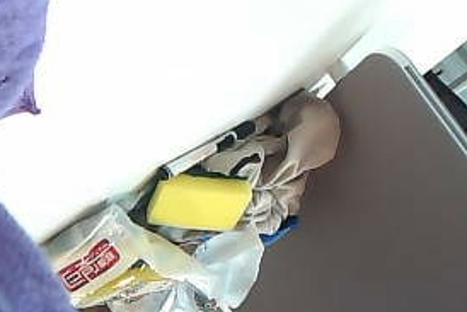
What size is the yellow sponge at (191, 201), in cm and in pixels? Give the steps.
Real size ≈ 11.1 cm
Opposite edges: (151, 199), (248, 206)
Size in the image = sqrt((248 - 151)^2 + (206 - 199)^2) = 97 px
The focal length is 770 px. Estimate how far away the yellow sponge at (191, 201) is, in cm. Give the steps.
Depth = focal length * real size / size in the image = 770 * 11.1 / 97 = 88.1 cm
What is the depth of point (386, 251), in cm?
95.4
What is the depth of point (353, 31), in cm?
77.8
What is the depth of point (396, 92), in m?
0.831
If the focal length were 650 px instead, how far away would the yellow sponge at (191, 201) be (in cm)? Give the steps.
Depth = focal length * real size / size in the image = 650 * 11.1 / 97 = 74.4 cm
